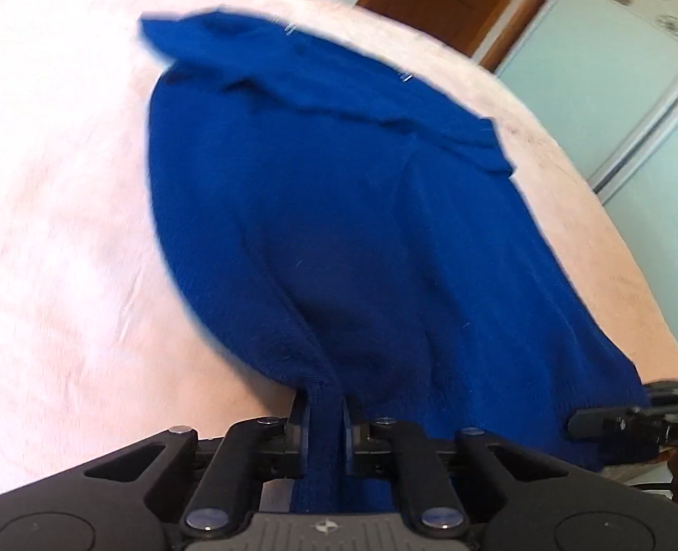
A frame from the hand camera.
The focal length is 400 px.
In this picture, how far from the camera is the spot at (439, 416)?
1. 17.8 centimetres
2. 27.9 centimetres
1. 17.8 centimetres
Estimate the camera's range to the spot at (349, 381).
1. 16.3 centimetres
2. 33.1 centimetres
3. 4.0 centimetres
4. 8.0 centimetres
1. 16.3 centimetres
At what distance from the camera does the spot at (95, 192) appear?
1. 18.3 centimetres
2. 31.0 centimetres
1. 18.3 centimetres
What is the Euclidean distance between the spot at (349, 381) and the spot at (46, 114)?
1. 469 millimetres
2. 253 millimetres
2. 253 millimetres
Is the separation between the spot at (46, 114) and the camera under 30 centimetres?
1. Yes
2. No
1. Yes
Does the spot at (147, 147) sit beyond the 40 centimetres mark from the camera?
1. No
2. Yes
1. No
